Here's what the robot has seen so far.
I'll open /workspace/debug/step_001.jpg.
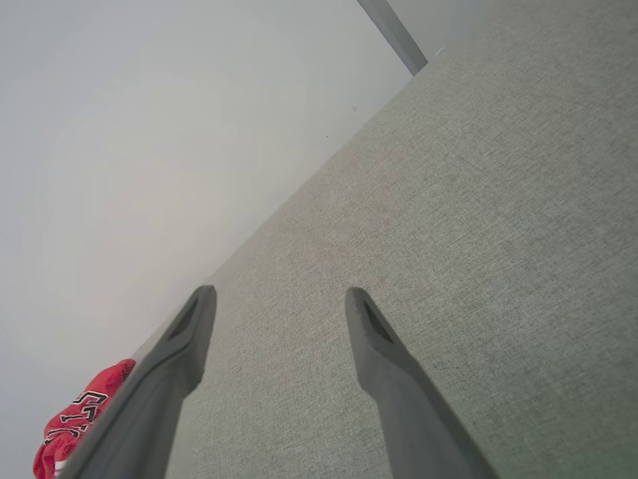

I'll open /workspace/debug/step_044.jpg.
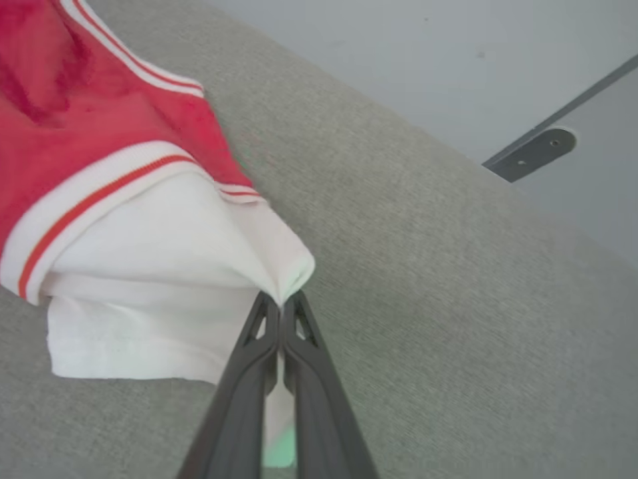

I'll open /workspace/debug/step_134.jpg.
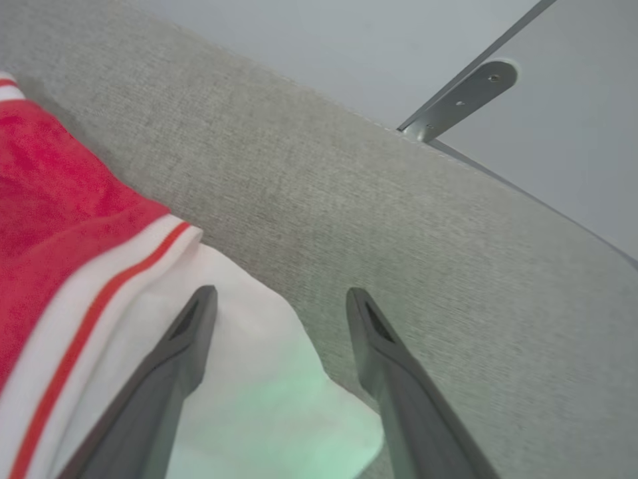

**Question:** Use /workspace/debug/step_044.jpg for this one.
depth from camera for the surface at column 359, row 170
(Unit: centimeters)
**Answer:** 22.6

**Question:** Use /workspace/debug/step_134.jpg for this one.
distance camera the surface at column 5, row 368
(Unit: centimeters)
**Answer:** 8.6

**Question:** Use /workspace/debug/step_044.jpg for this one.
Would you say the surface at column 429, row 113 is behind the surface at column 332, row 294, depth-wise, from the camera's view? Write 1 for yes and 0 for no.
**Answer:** 1

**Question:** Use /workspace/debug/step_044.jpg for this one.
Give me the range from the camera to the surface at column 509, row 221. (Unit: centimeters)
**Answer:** 25.8

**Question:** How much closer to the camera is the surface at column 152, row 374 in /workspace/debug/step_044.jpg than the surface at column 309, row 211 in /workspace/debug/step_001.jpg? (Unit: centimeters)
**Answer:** 21.3

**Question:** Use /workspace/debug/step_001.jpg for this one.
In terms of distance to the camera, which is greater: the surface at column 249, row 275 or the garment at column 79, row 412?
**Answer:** garment at column 79, row 412

